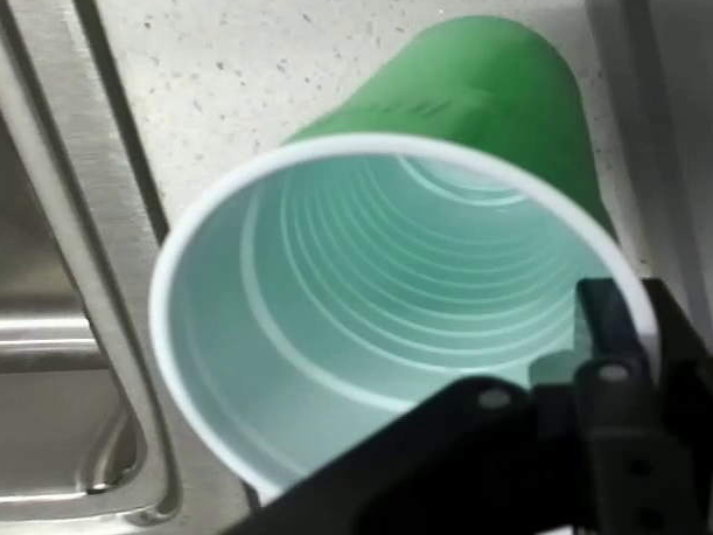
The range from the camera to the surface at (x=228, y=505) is 46.4cm.
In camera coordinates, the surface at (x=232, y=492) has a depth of 45.7cm.
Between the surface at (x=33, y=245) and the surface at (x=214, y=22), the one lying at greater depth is the surface at (x=33, y=245).
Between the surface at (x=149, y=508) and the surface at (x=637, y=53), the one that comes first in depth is the surface at (x=637, y=53).
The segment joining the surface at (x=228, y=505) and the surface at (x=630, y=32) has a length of 31.9cm.
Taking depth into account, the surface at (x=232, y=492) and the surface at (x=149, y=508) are 5.2cm apart.
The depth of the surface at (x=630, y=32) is 27.8cm.
